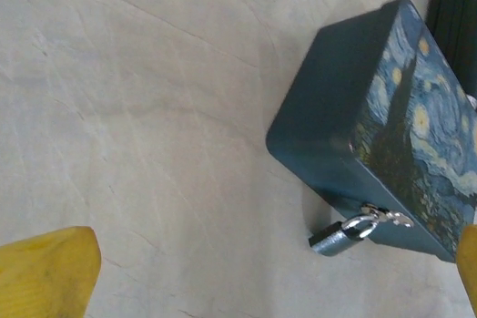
[request] Which side of centre, right or left, is the only one the part of the blue starry-night tin @ (x=389, y=128) is absent from?
[reply] left
[request] Someone sharing the camera's viewpoint is told to glance toward the blue starry-night tin @ (x=389, y=128). With 12 o'clock straight ahead, should they glance nearer 3 o'clock or 9 o'clock?
[reply] 3 o'clock
